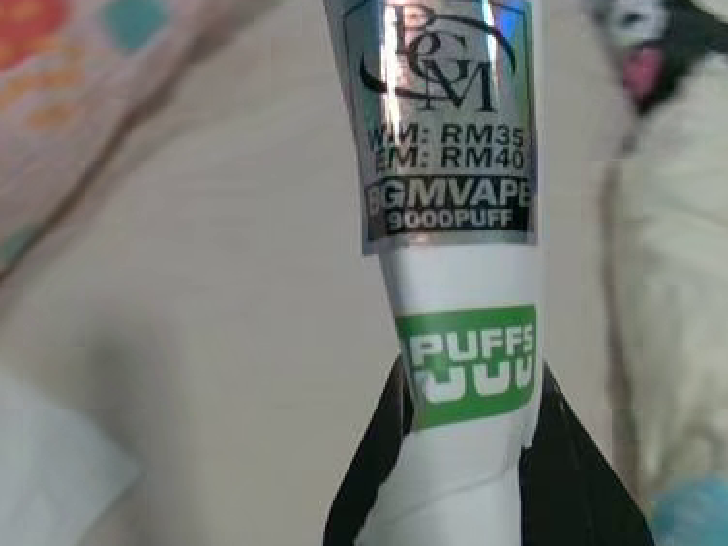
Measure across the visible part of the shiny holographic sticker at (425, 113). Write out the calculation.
Actual span ~ 1.8 cm
Opposite edges: (351, 117), (533, 108)
Span in pixels = sqrt((533 - 351)**2 + (117 - 108)**2) = 182 px
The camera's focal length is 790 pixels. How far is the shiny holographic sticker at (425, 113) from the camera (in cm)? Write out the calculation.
Depth = focal length * actual span / span in pixels = 790 * 1.8 / 182 = 7.8 cm
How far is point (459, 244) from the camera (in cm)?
7.0
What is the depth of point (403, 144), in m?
0.072
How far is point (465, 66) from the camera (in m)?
0.075
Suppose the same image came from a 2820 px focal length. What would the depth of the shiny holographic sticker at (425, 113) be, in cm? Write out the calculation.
Depth = focal length * actual span / span in pixels = 2820 * 1.8 / 182 = 27.9 cm
